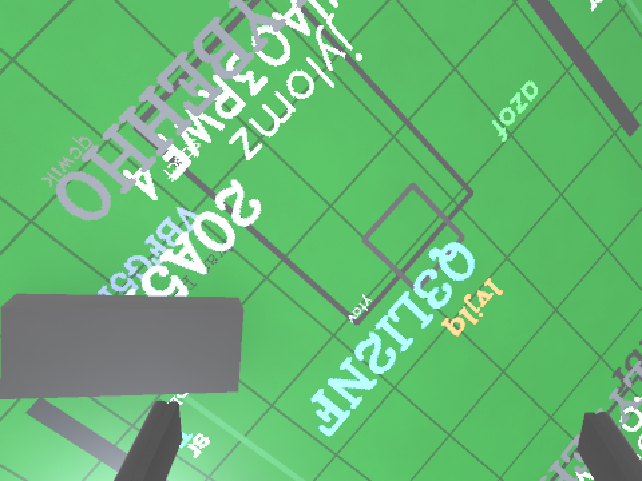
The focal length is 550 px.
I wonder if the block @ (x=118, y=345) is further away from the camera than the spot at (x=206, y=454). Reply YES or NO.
NO.

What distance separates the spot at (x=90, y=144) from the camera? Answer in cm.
24.5 centimetres.

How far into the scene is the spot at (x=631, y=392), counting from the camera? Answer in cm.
34.4 centimetres.

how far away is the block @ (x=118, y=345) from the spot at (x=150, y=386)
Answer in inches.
0.9 inches.

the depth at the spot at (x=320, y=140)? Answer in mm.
270 millimetres.

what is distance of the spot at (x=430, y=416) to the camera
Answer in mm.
310 millimetres.

